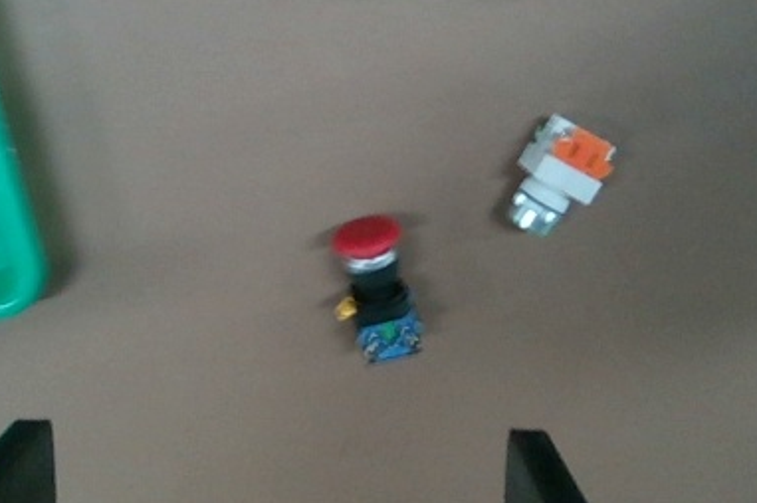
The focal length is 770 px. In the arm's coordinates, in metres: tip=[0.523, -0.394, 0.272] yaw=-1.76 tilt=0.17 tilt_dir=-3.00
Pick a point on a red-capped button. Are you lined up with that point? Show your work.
Red-capped button: pixel (373, 286)
Where the gripper would land: (283, 176)
Gap right in the picture: about 0.048 m
Gap up in the picture: about -0.057 m
Picture right, in the arm's axes = (cos(yaw), sin(yaw)) = (cos(-1.76), sin(-1.76)) = (-0.188, -0.982)
Picture up, in the arm's axes = (-sin(yaw), cos(yaw)) = (0.982, -0.188)
Move = gap right * picture right + gap up * picture up = 0.048 * (-0.188, -0.982) + (-0.057) * (0.982, -0.188) = (-0.065, -0.036) m
New position = tip + move = (0.523, -0.394) + (-0.065, -0.036) = (0.458, -0.430) m
Distance to move = sqrt((-0.065)^2 + (-0.036)^2) = 0.074 m
Lined up (within 0.02 m)? 0.074 >= 0.02, so no
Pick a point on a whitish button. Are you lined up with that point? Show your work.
Whitish button: pixel (561, 171)
Where the gripper would land: (283, 176)
Gap right in the picture: about 0.148 m
Gap up in the picture: about 0.006 m
Picture right, in the arm's axes = (cos(yaw), sin(yaw)) = (cos(-1.76), sin(-1.76)) = (-0.188, -0.982)
Picture up, in the arm's axes = (-sin(yaw), cos(yaw)) = (0.982, -0.188)
Move = gap right * picture right + gap up * picture up = 0.148 * (-0.188, -0.982) + 0.006 * (0.982, -0.188) = (-0.022, -0.146) m
New position = tip + move = (0.523, -0.394) + (-0.022, -0.146) = (0.501, -0.540) m
Distance to move = sqrt((-0.022)^2 + (-0.146)^2) = 0.148 m
Lined up (within 0.02 m)? 0.148 >= 0.02, so no
